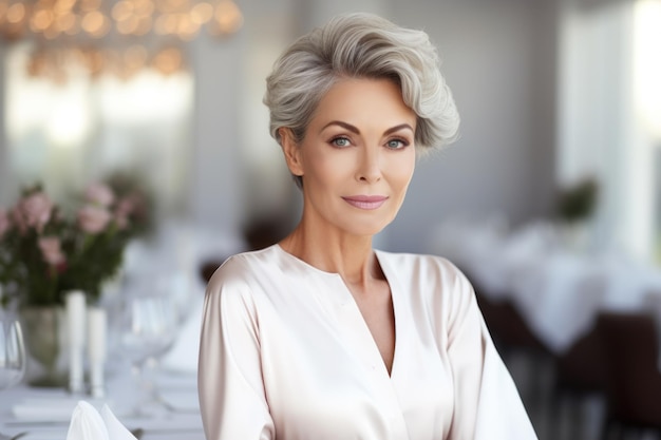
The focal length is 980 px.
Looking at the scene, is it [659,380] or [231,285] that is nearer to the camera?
[231,285]

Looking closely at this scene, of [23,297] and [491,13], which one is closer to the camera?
[23,297]

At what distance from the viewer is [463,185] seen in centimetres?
1246

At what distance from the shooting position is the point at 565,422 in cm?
622

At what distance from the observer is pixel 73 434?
1630 mm

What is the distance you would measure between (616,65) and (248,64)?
5512mm

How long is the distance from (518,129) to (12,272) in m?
9.85

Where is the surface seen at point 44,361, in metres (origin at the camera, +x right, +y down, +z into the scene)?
(-0.82, 0.41, 2.81)

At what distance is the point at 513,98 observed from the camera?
12188mm

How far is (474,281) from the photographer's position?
7871 mm

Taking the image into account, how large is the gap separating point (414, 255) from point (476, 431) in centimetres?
39

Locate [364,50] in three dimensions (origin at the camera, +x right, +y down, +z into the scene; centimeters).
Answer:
(6, -30, 173)

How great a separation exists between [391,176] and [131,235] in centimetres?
241

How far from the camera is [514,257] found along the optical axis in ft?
25.9

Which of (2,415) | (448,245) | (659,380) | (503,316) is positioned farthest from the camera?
(448,245)

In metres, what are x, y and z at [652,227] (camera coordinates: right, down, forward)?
(3.14, 0.07, 9.59)

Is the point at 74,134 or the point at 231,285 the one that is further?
the point at 74,134

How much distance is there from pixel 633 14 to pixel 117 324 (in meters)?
8.52

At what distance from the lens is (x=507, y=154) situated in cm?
1220

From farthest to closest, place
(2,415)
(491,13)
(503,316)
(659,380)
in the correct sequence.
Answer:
(491,13) → (503,316) → (659,380) → (2,415)

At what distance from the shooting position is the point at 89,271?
3.01 metres

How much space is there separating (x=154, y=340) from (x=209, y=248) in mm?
7289

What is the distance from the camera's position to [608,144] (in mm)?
10289
